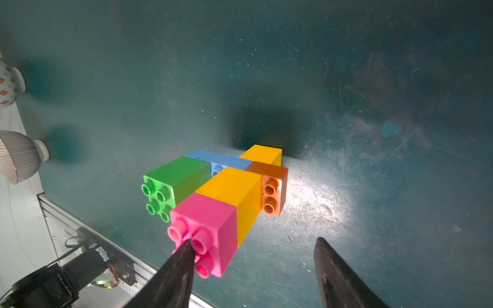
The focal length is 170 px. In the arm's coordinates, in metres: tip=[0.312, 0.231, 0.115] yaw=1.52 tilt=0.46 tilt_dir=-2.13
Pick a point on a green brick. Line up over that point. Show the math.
Green brick: pixel (181, 173)
Going straight down, the gripper lands at: (269, 213)
Offset right in the picture ≈ -0.062 m
Offset up in the picture ≈ 0.027 m
Picture right, in the arm's axes = (cos(yaw), sin(yaw)) = (cos(1.52), sin(1.52)) = (0.051, 0.999)
Picture up, in the arm's axes = (-sin(yaw), cos(yaw)) = (-0.999, 0.051)
Move = offset right × picture right + offset up × picture up = -0.062 × (0.051, 0.999) + 0.027 × (-0.999, 0.051) = (-0.030, -0.061) m
Goal = tip + move = (0.312, 0.231) + (-0.030, -0.061) = (0.282, 0.170) m
Distance to move = √((-0.030)² + (-0.061)²) = 0.068 m
Lined up before moving (within 0.02 m)? 0.068 ≥ 0.02, so no
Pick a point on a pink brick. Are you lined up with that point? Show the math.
Pink brick: pixel (211, 221)
Going straight down, the gripper lands at: (269, 213)
Offset right in the picture ≈ -0.015 m
Offset up in the picture ≈ 0.021 m, ignoring height (the point only appears below the landing spot because of the viewpoint)
Picture right, in the arm's axes = (cos(yaw), sin(yaw)) = (cos(1.52), sin(1.52)) = (0.051, 0.999)
Picture up, in the arm's axes = (-sin(yaw), cos(yaw)) = (-0.999, 0.051)
Move = offset right × picture right + offset up × picture up = -0.015 × (0.051, 0.999) + 0.021 × (-0.999, 0.051) = (-0.022, -0.014) m
Goal = tip + move = (0.312, 0.231) + (-0.022, -0.014) = (0.290, 0.217) m
Distance to move = √((-0.022)² + (-0.014)²) = 0.026 m
Lined up (within 0.02 m)? 0.026 ≥ 0.02, so no
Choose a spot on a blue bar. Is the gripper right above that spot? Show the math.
Blue bar: pixel (218, 157)
Going straight down, the gripper lands at: (269, 213)
Offset right in the picture ≈ -0.052 m
Offset up in the picture ≈ 0.031 m
Picture right, in the arm's axes = (cos(yaw), sin(yaw)) = (cos(1.52), sin(1.52)) = (0.051, 0.999)
Picture up, in the arm's axes = (-sin(yaw), cos(yaw)) = (-0.999, 0.051)
Move = offset right × picture right + offset up × picture up = -0.052 × (0.051, 0.999) + 0.031 × (-0.999, 0.051) = (-0.034, -0.050) m
Goal = tip + move = (0.312, 0.231) + (-0.034, -0.050) = (0.278, 0.181) m
Distance to move = √((-0.034)² + (-0.050)²) = 0.060 m
Lined up (within 0.02 m)? 0.060 ≥ 0.02, so no
